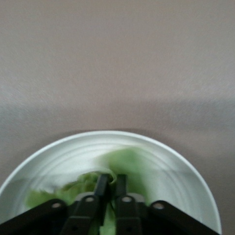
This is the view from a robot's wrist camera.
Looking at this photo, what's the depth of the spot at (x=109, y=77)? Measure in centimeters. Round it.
18
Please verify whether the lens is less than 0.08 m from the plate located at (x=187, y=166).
No.
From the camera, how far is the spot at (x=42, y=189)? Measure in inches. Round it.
7
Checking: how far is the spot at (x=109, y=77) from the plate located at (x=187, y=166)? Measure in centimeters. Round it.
10
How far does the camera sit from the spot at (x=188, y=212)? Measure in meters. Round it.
0.17
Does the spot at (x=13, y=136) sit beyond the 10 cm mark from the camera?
Yes.
